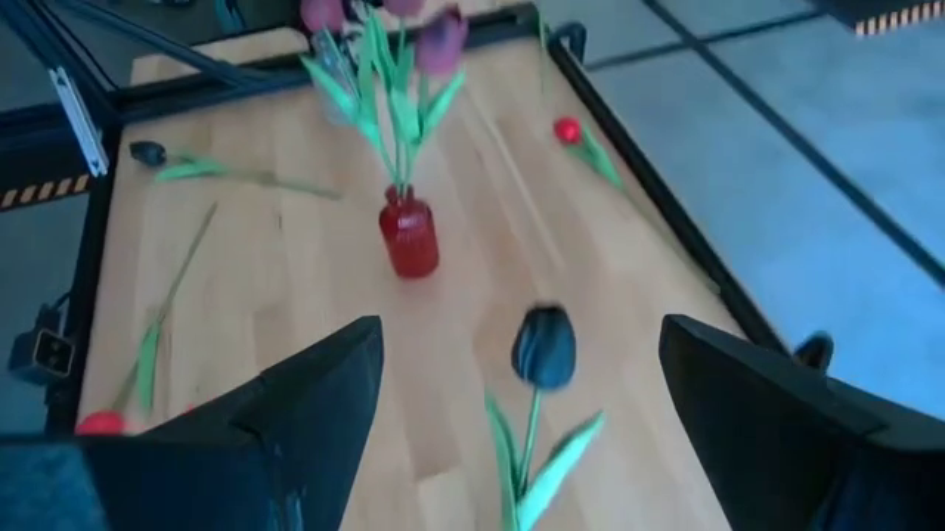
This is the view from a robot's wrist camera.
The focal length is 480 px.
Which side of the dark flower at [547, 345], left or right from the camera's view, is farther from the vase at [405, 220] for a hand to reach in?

Right

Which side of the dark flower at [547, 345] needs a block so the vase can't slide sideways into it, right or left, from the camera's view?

Left

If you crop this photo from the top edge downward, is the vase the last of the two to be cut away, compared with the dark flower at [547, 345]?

No

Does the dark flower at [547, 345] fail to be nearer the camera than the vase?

No

